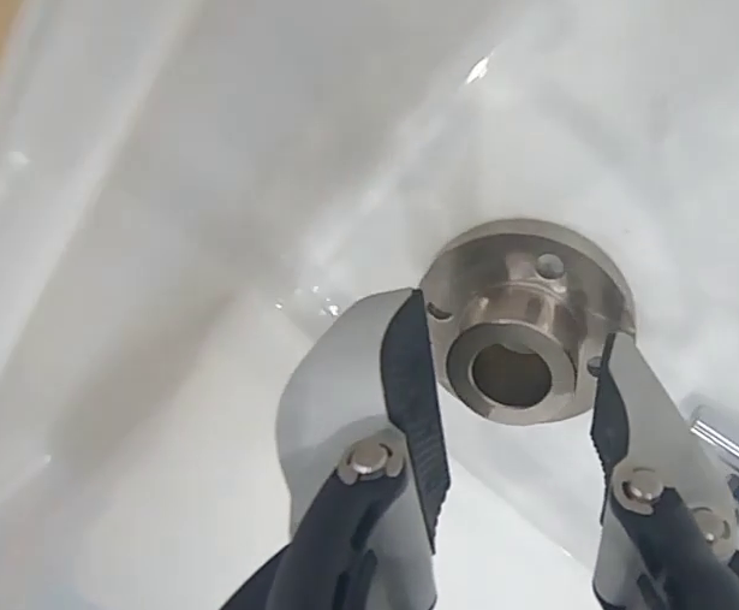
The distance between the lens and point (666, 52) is 10.1 cm.
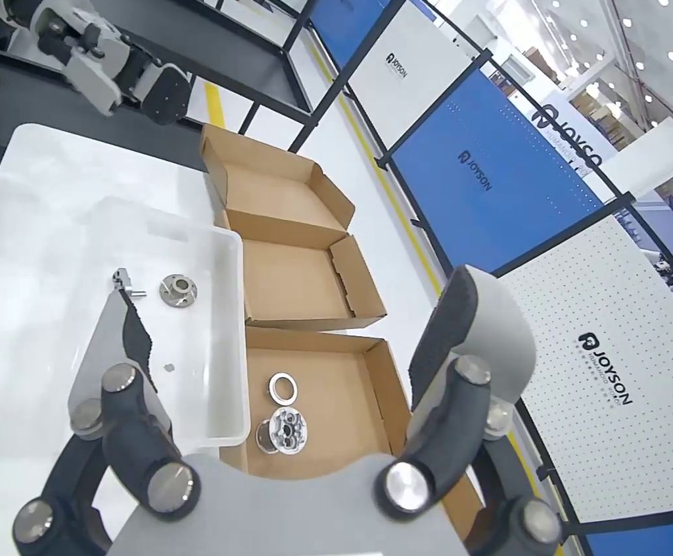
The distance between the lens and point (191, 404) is 39.4 cm.
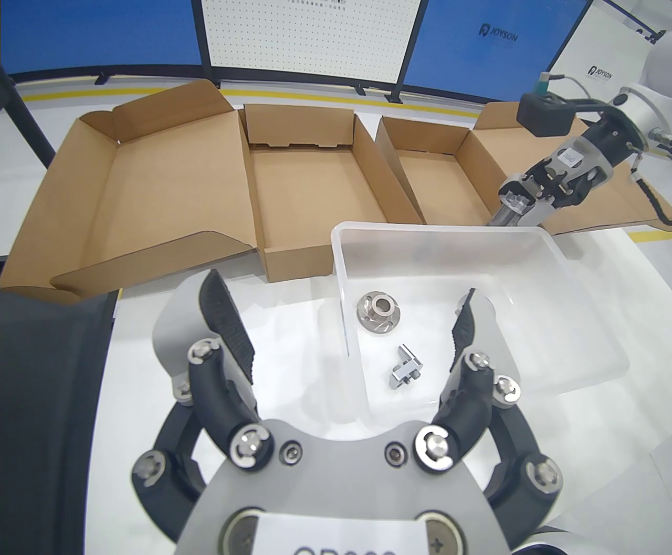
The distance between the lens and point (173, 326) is 8.4 cm.
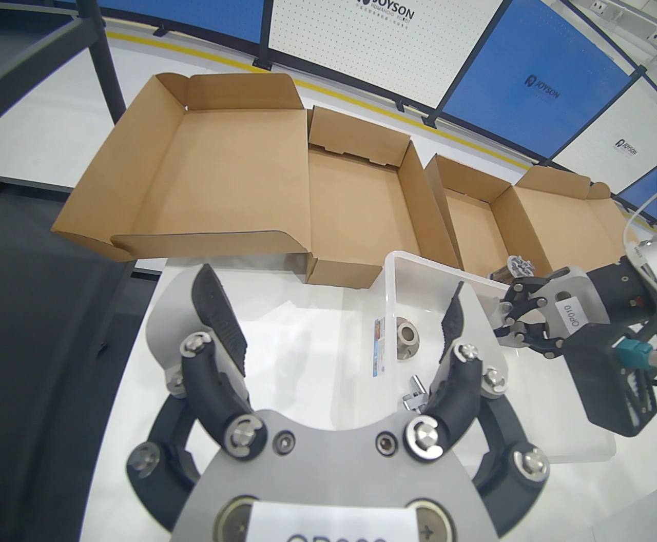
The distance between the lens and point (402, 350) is 32.0 cm.
